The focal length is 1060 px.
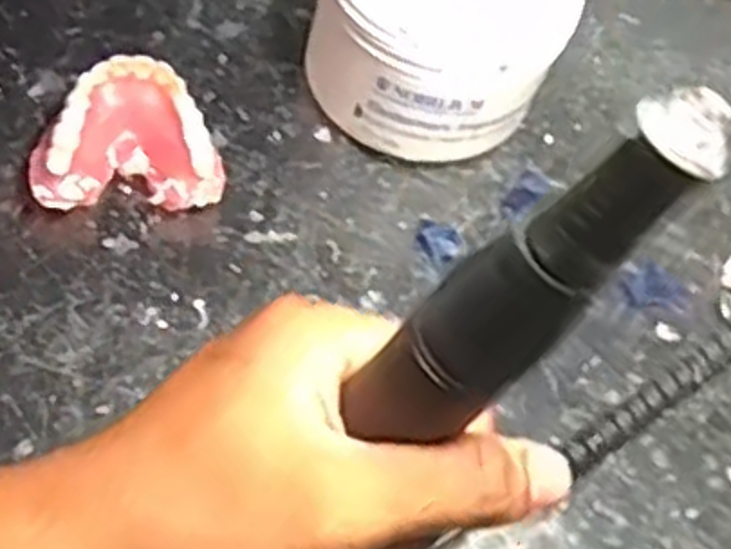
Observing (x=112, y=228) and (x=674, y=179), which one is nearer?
(x=674, y=179)

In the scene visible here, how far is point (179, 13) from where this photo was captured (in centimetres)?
43.7

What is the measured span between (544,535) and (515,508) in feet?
0.314

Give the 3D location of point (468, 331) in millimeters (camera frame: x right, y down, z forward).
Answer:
(20, 11, 220)

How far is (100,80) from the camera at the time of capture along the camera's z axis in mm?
369

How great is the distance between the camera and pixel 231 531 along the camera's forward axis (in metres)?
0.236

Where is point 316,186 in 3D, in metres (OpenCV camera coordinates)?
(-0.019, -0.033, 0.400)

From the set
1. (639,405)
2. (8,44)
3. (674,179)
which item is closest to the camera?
(674,179)

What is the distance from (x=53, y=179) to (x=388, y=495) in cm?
18.1

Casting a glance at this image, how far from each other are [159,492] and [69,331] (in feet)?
0.391

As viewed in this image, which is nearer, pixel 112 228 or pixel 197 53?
pixel 112 228

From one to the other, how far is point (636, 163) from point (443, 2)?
0.681 feet

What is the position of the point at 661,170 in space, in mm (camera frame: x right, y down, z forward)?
(51, -18, 197)

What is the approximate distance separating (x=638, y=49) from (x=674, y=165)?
307 mm

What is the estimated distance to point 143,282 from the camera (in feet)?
1.181

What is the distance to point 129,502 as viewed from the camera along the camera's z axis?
0.239 meters

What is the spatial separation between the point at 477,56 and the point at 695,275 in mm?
115

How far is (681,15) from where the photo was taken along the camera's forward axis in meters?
0.498

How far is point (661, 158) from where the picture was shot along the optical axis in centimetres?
19.2

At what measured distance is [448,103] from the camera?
0.387 meters

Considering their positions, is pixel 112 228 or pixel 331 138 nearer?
pixel 112 228

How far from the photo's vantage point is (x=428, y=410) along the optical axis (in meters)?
0.242

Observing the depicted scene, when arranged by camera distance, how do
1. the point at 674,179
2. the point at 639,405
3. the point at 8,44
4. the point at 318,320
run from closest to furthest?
the point at 674,179 → the point at 318,320 → the point at 639,405 → the point at 8,44
